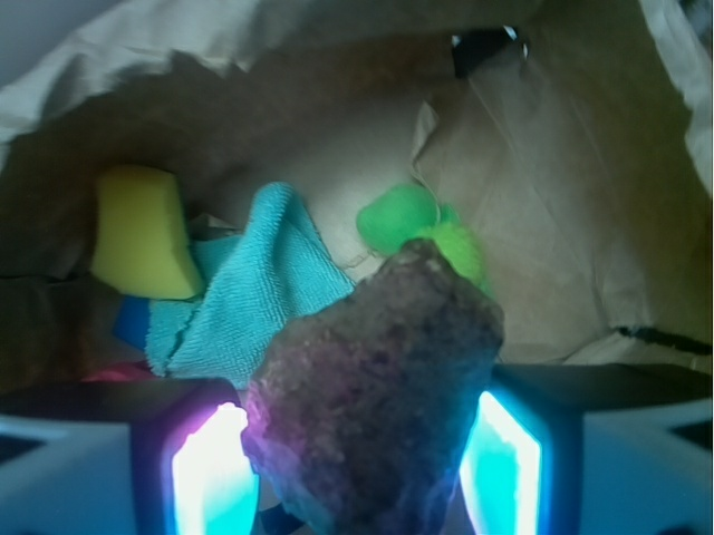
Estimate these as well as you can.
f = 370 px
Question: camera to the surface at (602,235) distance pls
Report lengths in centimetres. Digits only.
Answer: 18.4

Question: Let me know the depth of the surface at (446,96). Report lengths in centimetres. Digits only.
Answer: 20.4

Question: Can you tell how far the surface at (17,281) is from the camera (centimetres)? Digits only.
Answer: 16.3

